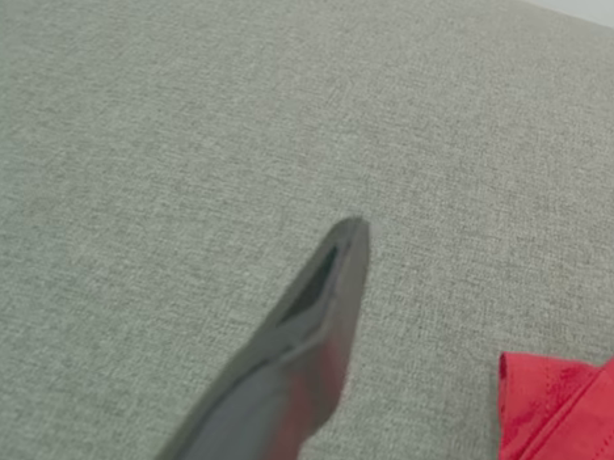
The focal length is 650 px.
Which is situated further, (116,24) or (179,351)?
(116,24)

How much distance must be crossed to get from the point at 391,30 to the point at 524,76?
71 mm

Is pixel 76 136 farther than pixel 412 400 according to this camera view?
Yes

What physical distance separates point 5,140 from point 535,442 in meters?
0.19

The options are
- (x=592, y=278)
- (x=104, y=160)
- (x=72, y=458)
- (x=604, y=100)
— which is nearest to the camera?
(x=72, y=458)

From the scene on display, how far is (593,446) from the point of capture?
15.2cm

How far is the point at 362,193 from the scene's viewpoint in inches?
8.73

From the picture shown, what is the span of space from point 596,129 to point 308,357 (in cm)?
22.4

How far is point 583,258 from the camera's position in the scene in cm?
20.4

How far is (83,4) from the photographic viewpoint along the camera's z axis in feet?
1.04

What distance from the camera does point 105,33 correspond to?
0.29m

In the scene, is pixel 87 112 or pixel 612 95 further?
pixel 612 95

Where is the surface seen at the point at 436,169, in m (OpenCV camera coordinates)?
(0.046, -0.022, 0.233)

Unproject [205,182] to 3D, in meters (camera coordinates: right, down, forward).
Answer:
(-0.032, -0.016, 0.224)

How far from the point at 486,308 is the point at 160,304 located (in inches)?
3.58

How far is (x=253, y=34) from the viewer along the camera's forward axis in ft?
0.98

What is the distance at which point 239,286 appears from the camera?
196 millimetres

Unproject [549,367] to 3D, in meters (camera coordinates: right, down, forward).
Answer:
(0.065, 0.039, 0.170)

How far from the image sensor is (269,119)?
25.0 centimetres

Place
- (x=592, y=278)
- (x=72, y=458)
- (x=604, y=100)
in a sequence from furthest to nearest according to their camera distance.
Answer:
1. (x=604, y=100)
2. (x=592, y=278)
3. (x=72, y=458)

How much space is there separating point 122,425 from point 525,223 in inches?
5.21

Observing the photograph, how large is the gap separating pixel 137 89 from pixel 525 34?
0.20 m

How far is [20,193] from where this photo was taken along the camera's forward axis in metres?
0.22
